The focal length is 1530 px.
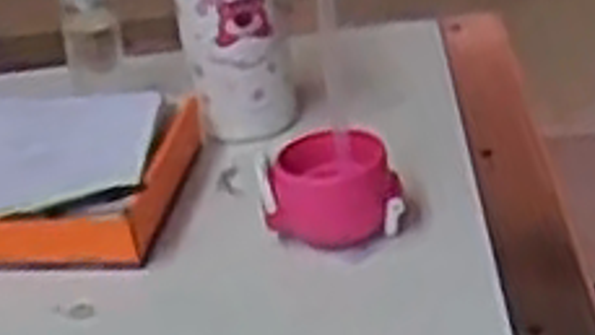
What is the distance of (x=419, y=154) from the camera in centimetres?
109.6

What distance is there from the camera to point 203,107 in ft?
3.390

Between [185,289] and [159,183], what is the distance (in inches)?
2.95

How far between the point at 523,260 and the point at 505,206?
47mm

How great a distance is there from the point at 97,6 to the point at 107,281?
24.5cm

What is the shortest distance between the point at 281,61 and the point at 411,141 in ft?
0.384

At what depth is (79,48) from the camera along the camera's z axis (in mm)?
1097

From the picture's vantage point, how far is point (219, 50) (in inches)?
40.05

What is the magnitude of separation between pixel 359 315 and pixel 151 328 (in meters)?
0.119

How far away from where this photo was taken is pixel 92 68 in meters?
1.126

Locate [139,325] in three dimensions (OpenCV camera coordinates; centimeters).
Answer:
(-9.0, 9.0, 86.8)

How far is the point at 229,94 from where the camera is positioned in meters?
1.032

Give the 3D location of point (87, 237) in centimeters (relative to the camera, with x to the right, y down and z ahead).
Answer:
(-12.5, 4.2, 91.6)

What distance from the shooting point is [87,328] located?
867 millimetres

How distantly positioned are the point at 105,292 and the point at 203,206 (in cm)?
9.7

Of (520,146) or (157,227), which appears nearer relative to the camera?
(157,227)

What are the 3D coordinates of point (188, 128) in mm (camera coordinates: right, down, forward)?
(-71, -25, 994)

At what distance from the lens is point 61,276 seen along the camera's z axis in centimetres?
90.1

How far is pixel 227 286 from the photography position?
2.918 feet

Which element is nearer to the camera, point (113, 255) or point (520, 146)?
point (113, 255)
